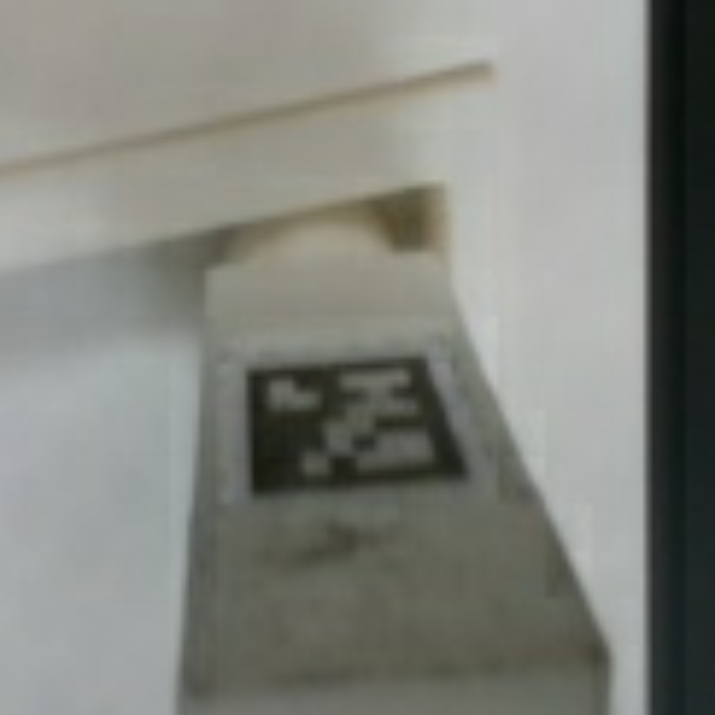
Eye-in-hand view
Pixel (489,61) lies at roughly 12 centimetres from the camera.
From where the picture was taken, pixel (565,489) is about 13 centimetres away.
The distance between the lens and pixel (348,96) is 12 centimetres.
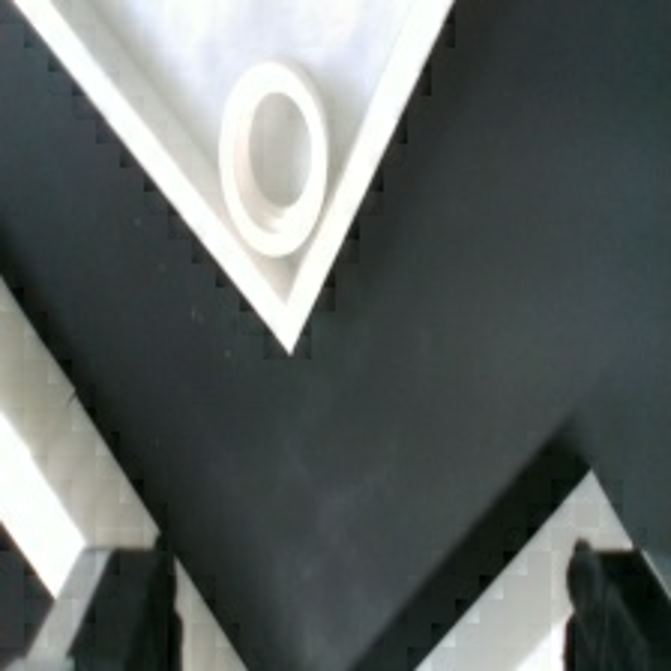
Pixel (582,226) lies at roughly 18 centimetres from the camera.
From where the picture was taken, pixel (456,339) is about 19 centimetres away.
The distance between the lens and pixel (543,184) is 17 centimetres.
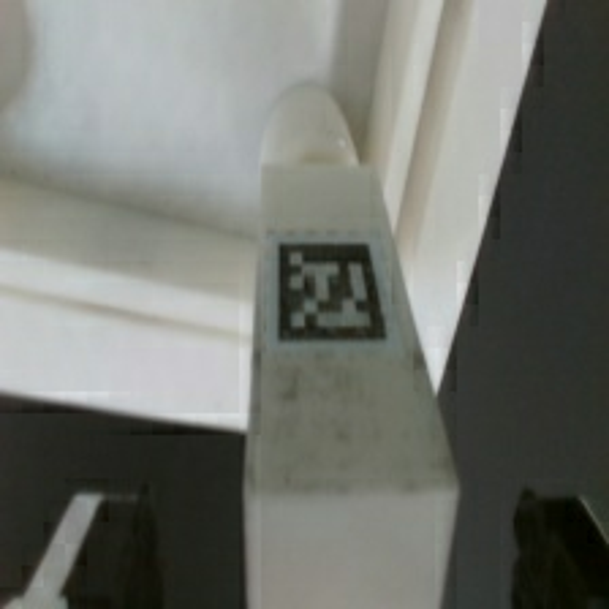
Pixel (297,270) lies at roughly 9 centimetres from the camera.
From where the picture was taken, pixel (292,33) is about 14 centimetres away.
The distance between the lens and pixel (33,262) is 12 centimetres.
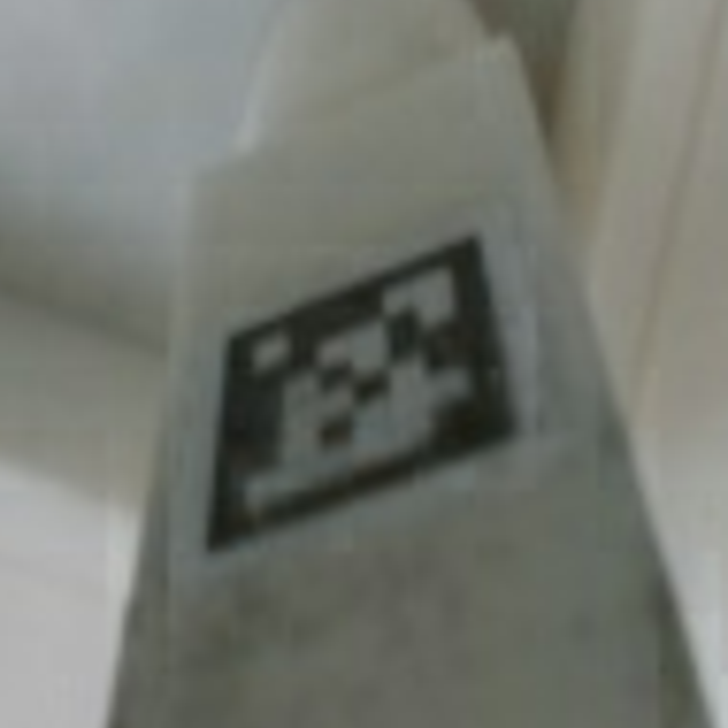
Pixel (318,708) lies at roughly 6 centimetres from the camera.
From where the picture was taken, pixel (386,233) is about 10 centimetres away.
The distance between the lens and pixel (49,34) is 14 centimetres.
